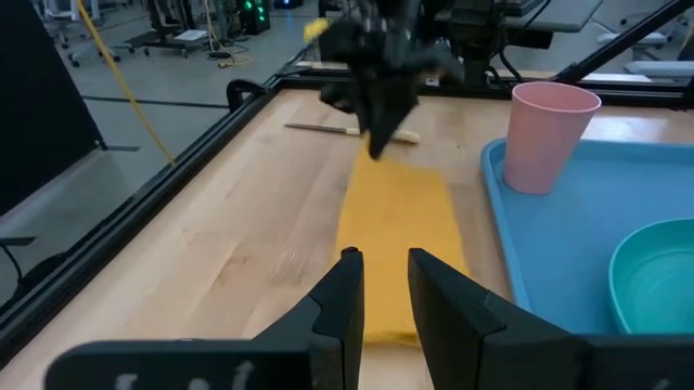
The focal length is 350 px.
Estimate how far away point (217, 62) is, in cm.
364.1
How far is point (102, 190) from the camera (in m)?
1.919
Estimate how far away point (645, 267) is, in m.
0.304
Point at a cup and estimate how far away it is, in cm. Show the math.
Location: (534, 135)
Opposite edges: (545, 193), (558, 83)
Size in the image = sqrt((558 - 545)^2 + (193 - 83)^2) = 111 px
Actual size: about 12.0 cm
Depth = focal length * actual size / size in the image = 350 * 12.0 / 111 = 37.8 cm
